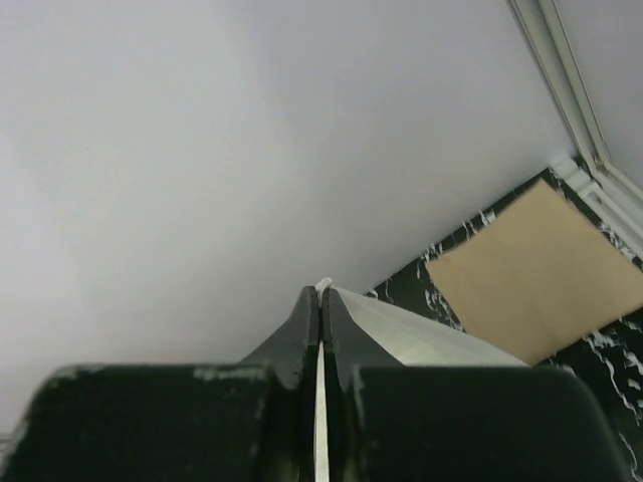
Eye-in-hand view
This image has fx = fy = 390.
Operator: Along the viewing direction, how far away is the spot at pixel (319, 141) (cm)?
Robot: approximately 48.0 cm
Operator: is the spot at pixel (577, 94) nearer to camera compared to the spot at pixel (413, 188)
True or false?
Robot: true
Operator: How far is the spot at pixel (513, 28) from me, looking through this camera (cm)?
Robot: approximately 43.2 cm
